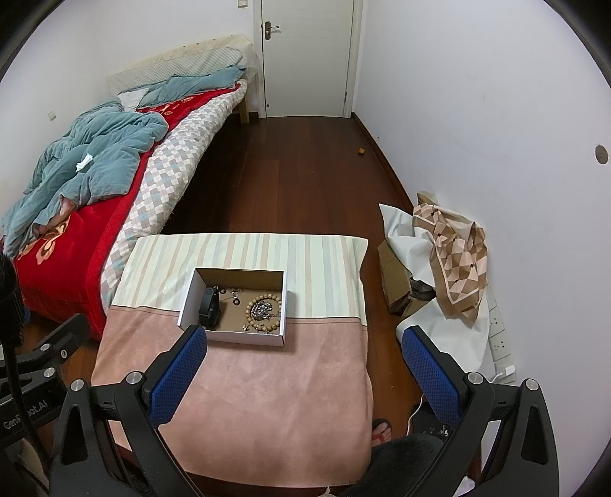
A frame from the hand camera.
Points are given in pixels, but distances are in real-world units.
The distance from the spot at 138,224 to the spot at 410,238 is 92.4 centimetres.
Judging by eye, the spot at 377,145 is 159.5 centimetres from the camera.
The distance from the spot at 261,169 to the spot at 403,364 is 137.7 centimetres.
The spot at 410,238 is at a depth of 82.7 centimetres.
